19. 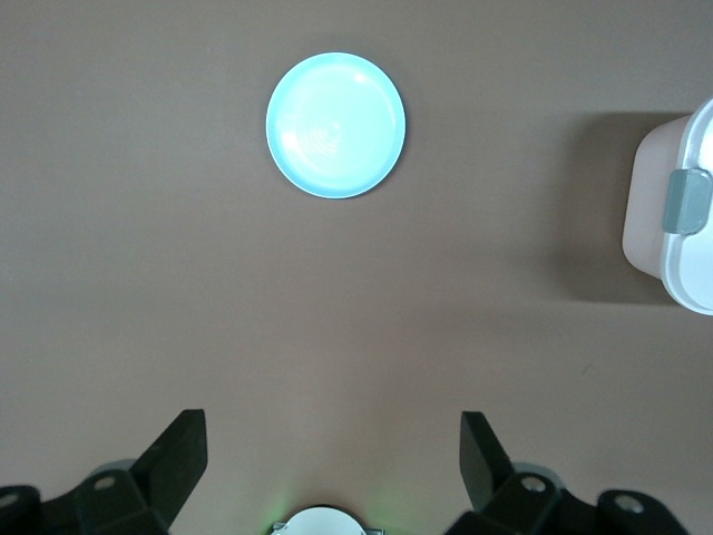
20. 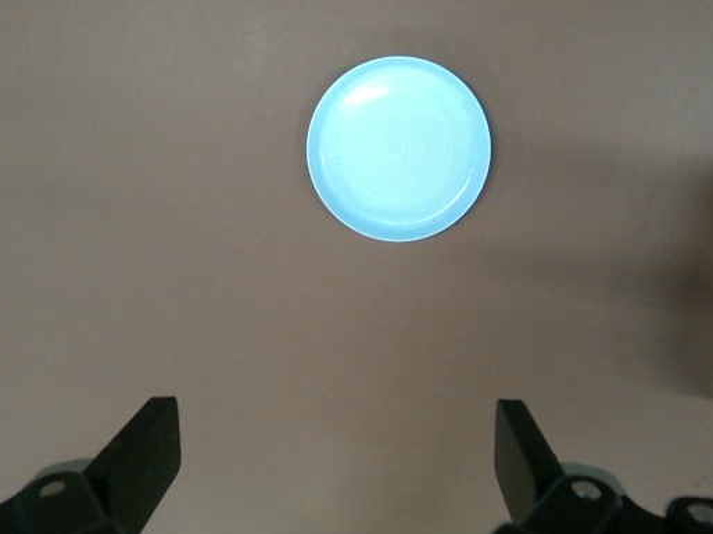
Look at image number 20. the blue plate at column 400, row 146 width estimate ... 188 millimetres
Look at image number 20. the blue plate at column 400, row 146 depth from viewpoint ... 555 millimetres
